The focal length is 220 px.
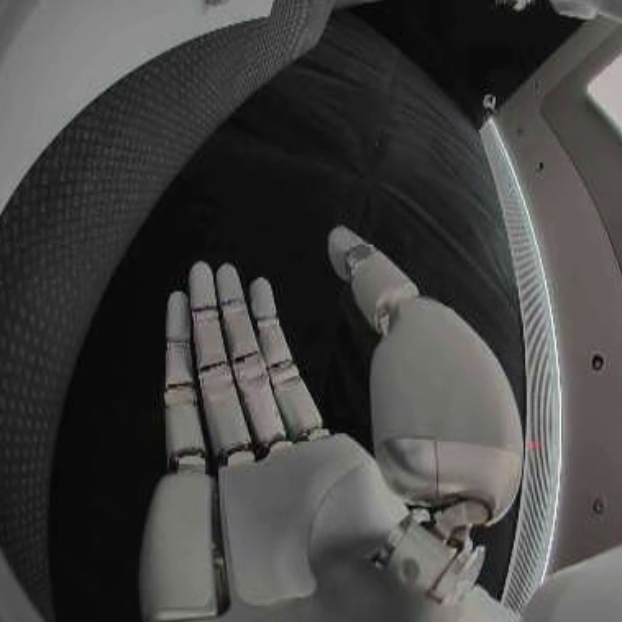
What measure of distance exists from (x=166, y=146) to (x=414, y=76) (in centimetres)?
228.8

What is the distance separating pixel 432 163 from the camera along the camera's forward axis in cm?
107.1

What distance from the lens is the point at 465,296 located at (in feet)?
2.884

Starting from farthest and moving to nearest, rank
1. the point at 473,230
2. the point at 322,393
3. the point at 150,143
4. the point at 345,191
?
1. the point at 473,230
2. the point at 345,191
3. the point at 322,393
4. the point at 150,143

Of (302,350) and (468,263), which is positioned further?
(468,263)

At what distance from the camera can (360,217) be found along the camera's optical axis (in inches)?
30.42

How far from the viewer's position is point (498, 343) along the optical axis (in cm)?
90.5

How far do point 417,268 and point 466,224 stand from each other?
597 millimetres

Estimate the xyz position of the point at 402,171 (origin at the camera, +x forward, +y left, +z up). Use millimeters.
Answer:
(939, -442, 552)

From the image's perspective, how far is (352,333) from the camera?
2.108ft

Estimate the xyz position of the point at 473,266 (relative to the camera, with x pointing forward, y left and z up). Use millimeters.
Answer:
(963, -858, 191)

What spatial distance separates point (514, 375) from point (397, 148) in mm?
1228

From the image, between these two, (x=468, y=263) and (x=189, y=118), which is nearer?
(x=189, y=118)

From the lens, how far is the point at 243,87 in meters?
0.300

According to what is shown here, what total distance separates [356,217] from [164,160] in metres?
0.666

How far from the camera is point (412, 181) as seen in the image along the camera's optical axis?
0.946 m

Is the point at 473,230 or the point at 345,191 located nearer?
the point at 345,191

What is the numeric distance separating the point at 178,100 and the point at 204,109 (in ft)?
0.213

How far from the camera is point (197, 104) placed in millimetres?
217

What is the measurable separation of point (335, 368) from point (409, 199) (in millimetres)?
725

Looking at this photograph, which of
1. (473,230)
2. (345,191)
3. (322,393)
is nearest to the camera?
(322,393)

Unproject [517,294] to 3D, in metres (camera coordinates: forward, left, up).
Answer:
(1.126, -1.450, 0.094)

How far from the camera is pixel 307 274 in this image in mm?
640
